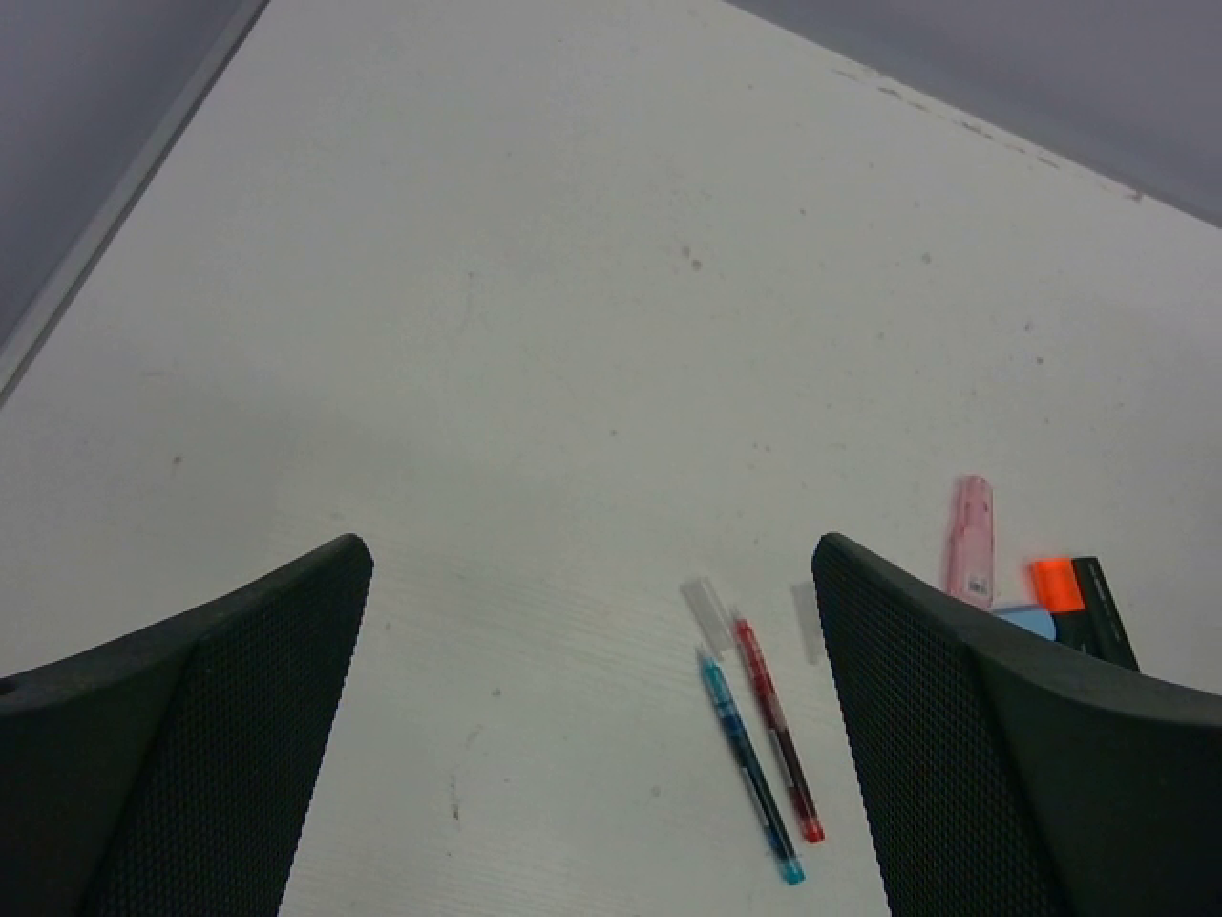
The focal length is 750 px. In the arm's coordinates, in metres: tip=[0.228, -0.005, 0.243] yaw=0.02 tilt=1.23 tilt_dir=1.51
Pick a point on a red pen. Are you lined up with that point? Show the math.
Red pen: pixel (776, 726)
Where the gripper would land if lowered vertically: (485, 689)
Error right in the picture ≈ 0.152 m
Error up in the picture ≈ -0.016 m
Picture right, in the arm's axes = (cos(yaw), sin(yaw)) = (cos(0.02), sin(0.02)) = (1.000, 0.020)
Picture up, in the arm's axes = (-sin(yaw), cos(yaw)) = (-0.020, 1.000)
Move = error right · picture right + error up · picture up = 0.152 · (1.000, 0.020) + (-0.016) · (-0.020, 1.000) = (0.152, -0.013) m
Target = tip + move = (0.228, -0.005) + (0.152, -0.013) = (0.380, -0.018) m
Length of the move = √(0.152² + (-0.013)²) = 0.153 m
Lined up (within 0.02 m)? 0.153 ≥ 0.02, so no
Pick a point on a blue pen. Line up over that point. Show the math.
Blue pen: pixel (749, 768)
Where the gripper would land if lowered vertically: (485, 689)
Error right in the picture ≈ 0.135 m
Error up in the picture ≈ -0.036 m
Picture right, in the arm's axes = (cos(yaw), sin(yaw)) = (cos(0.02), sin(0.02)) = (1.000, 0.020)
Picture up, in the arm's axes = (-sin(yaw), cos(yaw)) = (-0.020, 1.000)
Move = error right · picture right + error up · picture up = 0.135 · (1.000, 0.020) + (-0.036) · (-0.020, 1.000) = (0.136, -0.033) m
Target = tip + move = (0.228, -0.005) + (0.136, -0.033) = (0.364, -0.038) m
Length of the move = √(0.136² + (-0.033)²) = 0.140 m
Already lined up (within 0.02 m)? 0.140 ≥ 0.02, so no
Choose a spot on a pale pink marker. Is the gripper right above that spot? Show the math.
Pale pink marker: pixel (970, 539)
Where the gripper would land if lowered vertically: (485, 689)
Error right in the picture ≈ 0.287 m
Error up in the picture ≈ 0.093 m
Picture right, in the arm's axes = (cos(yaw), sin(yaw)) = (cos(0.02), sin(0.02)) = (1.000, 0.020)
Picture up, in the arm's axes = (-sin(yaw), cos(yaw)) = (-0.020, 1.000)
Move = error right · picture right + error up · picture up = 0.287 · (1.000, 0.020) + 0.093 · (-0.020, 1.000) = (0.285, 0.099) m
Target = tip + move = (0.228, -0.005) + (0.285, 0.099) = (0.513, 0.094) m
Length of the move = √(0.285² + 0.099²) = 0.302 m
Lined up (within 0.02 m)? 0.302 ≥ 0.02, so no
